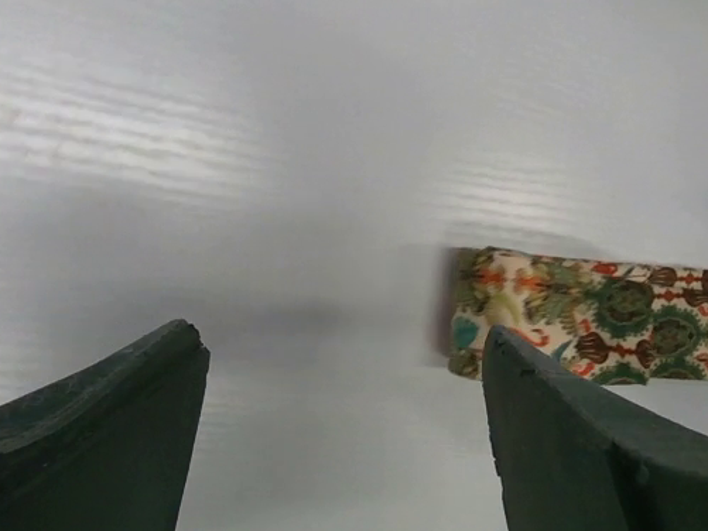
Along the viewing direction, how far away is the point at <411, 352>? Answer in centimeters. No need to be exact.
Roughly 24 centimeters from the viewpoint.
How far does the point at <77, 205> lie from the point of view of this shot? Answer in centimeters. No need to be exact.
I'd estimate 19 centimeters.
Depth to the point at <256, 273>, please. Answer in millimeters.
Maybe 212 millimeters.
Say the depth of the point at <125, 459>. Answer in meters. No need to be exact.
0.10 meters from the camera.
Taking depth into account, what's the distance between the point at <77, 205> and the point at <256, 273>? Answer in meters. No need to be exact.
The distance is about 0.06 meters.
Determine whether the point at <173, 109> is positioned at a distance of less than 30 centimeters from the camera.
yes
